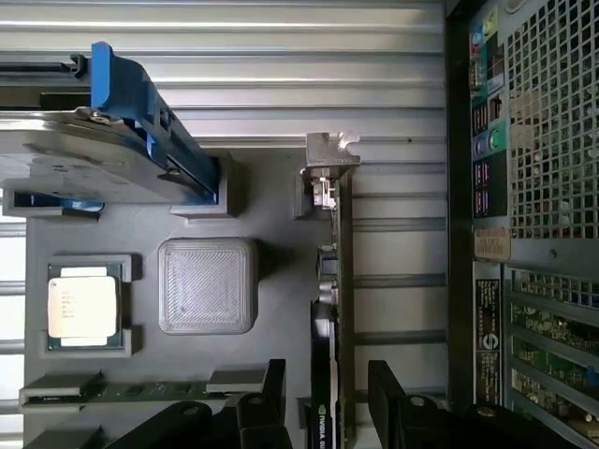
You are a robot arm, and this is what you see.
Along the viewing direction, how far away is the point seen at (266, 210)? 9.9 in
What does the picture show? A robot gripper is positioned over computer components held in a grey fixture, next to a computer case.
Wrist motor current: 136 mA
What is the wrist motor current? 136 mA
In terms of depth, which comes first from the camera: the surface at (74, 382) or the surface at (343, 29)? the surface at (74, 382)
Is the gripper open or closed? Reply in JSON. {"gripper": "open"}
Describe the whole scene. A wrist camera looks down at a grey fixture holding computer parts, including a processor, a green circuit board and a card marked NVIDIA, on a ribbed metallic surface. A computer case with ports and a perforated metal panel stands on the right. Two black gripper fingers reach in from the bottom edge, on either side of the NVIDIA card.
